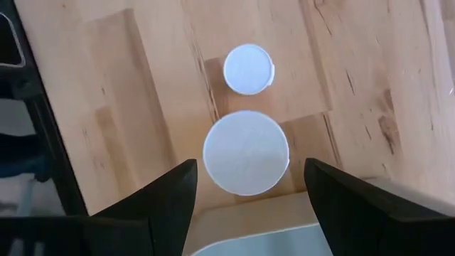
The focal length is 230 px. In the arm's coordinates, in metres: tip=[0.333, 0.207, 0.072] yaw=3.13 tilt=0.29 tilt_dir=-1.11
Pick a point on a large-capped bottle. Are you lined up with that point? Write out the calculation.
Large-capped bottle: at (245, 152)
Where the gripper would land: (255, 161)
Gap right in the picture ≈ -0.005 m
Gap up in the picture ≈ 0.005 m
Picture right, in the arm's axes = (cos(yaw), sin(yaw)) = (cos(3.13), sin(3.13)) = (-1.000, 0.012)
Picture up, in the arm's axes = (-sin(yaw), cos(yaw)) = (-0.012, -1.000)
Move = gap right × picture right + gap up × picture up = -0.005 × (-1.000, 0.012) + 0.005 × (-0.012, -1.000) = (0.005, -0.005) m
New position = tip + move = (0.333, 0.207) + (0.005, -0.005) = (0.338, 0.202) m
Distance to move = √(0.005² + (-0.005)²) = 0.007 m
Lined up (within 0.02 m)? 0.007 < 0.02, so yes
